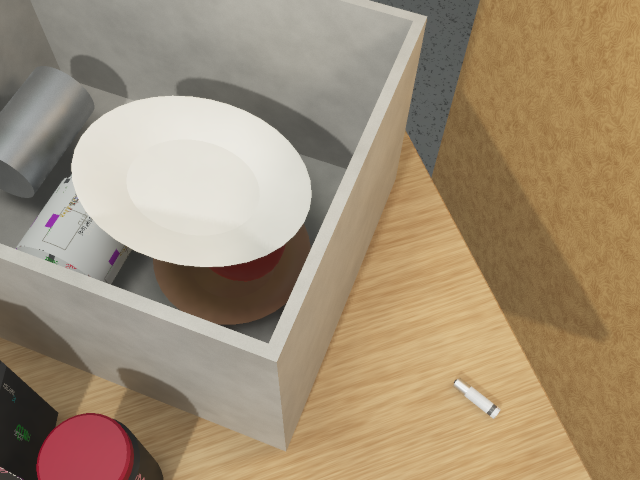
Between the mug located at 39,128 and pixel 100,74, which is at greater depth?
pixel 100,74

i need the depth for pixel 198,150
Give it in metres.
0.590 m

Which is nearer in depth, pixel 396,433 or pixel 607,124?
pixel 396,433

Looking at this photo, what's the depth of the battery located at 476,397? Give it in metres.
0.603 m

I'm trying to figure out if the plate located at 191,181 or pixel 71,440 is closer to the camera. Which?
pixel 71,440

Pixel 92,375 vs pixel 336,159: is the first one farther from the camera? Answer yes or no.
no

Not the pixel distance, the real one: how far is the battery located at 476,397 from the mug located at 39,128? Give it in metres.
0.459 m

